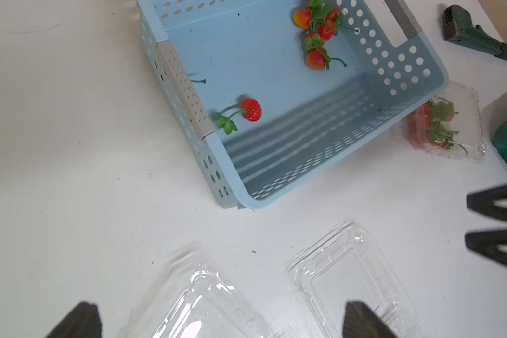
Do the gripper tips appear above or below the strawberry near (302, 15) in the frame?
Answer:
below
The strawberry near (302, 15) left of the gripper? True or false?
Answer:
false
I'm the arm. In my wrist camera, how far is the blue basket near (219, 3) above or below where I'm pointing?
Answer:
up: 1.9 inches
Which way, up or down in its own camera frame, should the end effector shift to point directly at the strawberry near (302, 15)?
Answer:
up
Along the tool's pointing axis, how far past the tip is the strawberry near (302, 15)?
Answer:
around 14.9 inches
